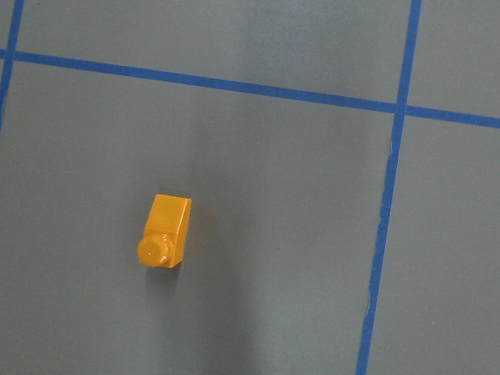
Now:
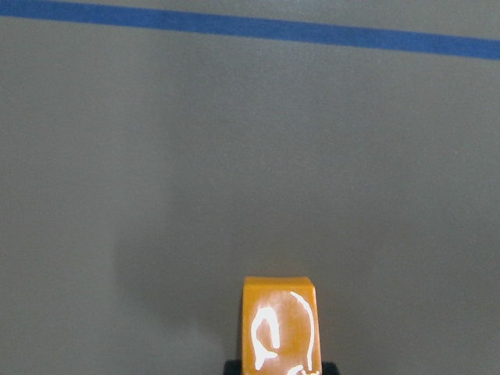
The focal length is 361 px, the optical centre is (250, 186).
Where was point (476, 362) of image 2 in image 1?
[258, 246]
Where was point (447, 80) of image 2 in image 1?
[254, 106]
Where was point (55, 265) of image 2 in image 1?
[58, 188]
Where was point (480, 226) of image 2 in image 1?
[265, 179]
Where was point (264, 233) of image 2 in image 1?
[159, 178]
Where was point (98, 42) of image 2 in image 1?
[83, 79]
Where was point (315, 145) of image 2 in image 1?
[187, 136]
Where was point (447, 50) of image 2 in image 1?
[256, 91]
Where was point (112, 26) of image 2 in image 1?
[90, 71]
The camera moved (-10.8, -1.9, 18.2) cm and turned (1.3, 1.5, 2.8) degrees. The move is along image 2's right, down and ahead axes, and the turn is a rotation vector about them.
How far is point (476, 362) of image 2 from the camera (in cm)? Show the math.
In image 1: (258, 246)
Lens distortion: small
Without the rotation = (258, 246) rotated by (-1.3, -1.5, -2.8) degrees = (252, 254)
Parallax in x = 252 - 476 = -224 px
Pixels from centre = 252 - 250 = 2 px
Depth = (focal length * move right - pixels from centre * move ahead) / parallax = (361 * (-10.8) - 2 * 18.2) / (-224) = (-3898.8 - 36.4) / (-224) = -3935.2 / (-224) = 17.6 cm
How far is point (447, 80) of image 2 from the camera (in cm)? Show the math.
In image 1: (254, 106)
Lens distortion: small
Without the rotation = (254, 106) rotated by (-1.3, -1.5, -2.8) degrees = (241, 115)
Parallax in x = 241 - 447 = -206 px
Pixels from centre = 241 - 250 = -9 px
Depth = (focal length * move right - pixels from centre * move ahead) / parallax = (361 * (-10.8) - (-9) * 18.2) / (-206) = (-3898.8 - (-163.8)) / (-206) = -3735 / (-206) = 18.1 cm
